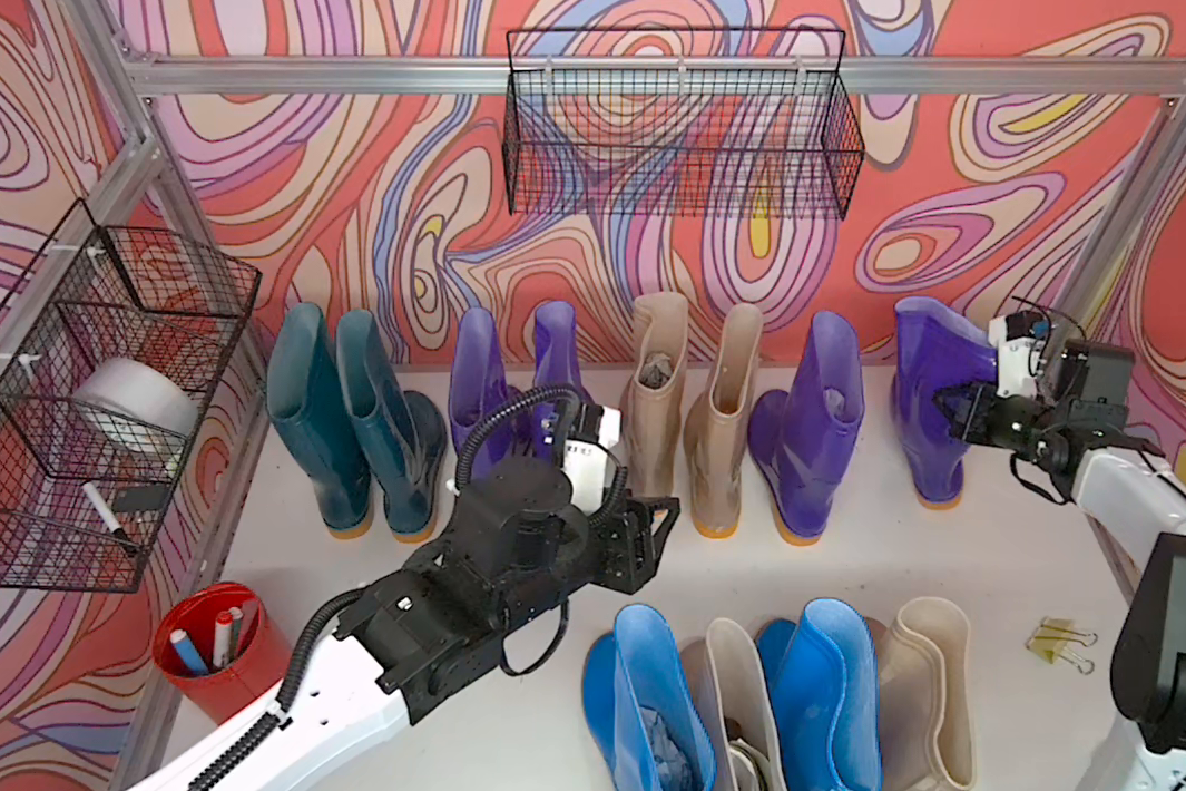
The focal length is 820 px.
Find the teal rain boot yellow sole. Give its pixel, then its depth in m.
(316, 425), 0.834 m
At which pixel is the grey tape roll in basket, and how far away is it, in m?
(141, 403), 0.745 m
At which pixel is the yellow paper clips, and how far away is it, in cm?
(1061, 633), 93.2 cm
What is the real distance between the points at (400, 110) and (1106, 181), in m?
0.88
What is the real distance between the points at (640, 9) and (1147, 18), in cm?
55.3
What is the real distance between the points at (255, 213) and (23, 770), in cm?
67.6
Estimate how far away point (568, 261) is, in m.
1.14
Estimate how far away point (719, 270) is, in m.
1.15
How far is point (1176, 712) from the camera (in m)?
0.51
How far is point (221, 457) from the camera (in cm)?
115.4
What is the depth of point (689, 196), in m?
1.07
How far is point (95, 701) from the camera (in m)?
0.88
